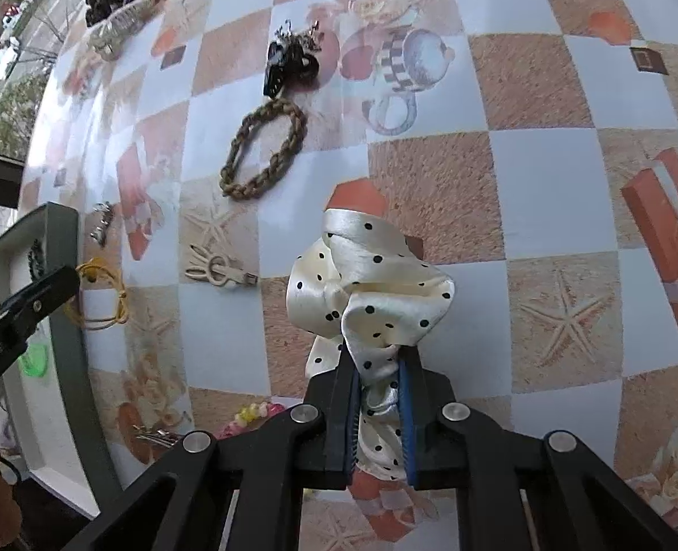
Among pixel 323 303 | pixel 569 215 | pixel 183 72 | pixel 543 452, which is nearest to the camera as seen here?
pixel 543 452

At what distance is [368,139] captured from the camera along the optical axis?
0.18 meters

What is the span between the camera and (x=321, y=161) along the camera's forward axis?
0.18 metres

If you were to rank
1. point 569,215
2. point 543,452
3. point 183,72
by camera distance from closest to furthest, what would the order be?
point 543,452 < point 569,215 < point 183,72

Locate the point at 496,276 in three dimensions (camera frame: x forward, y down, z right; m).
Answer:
(0.155, 0.001, 0.075)

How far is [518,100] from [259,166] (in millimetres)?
151

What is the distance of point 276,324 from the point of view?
189 millimetres

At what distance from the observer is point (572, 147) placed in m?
0.14

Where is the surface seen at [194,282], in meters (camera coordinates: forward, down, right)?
(0.208, 0.005, -0.091)

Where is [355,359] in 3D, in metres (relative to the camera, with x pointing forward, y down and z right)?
(0.104, 0.025, 0.005)

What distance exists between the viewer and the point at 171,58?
9.11 inches

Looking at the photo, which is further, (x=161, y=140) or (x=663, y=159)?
(x=161, y=140)

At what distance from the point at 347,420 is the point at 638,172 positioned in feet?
0.61

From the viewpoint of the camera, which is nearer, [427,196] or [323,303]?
[323,303]

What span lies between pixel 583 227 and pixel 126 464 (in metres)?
0.38

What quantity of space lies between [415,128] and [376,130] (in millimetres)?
22

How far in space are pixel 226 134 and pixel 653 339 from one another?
0.28 metres

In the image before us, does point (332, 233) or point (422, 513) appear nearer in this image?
point (332, 233)

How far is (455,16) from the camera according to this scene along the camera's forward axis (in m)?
0.16

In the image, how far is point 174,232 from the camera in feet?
0.70

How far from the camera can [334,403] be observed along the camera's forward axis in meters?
0.08

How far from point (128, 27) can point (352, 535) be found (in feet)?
1.62

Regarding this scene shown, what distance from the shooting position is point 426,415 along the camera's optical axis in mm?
75
